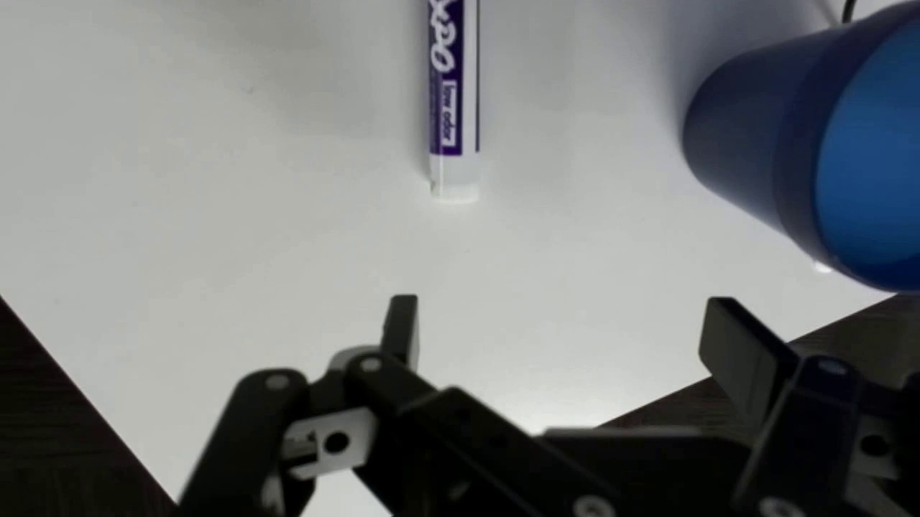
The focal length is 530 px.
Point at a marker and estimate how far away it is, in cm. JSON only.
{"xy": [455, 171], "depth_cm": 20.0}
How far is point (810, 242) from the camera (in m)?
0.140
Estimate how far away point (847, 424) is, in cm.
9.0
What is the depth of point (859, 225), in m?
0.142
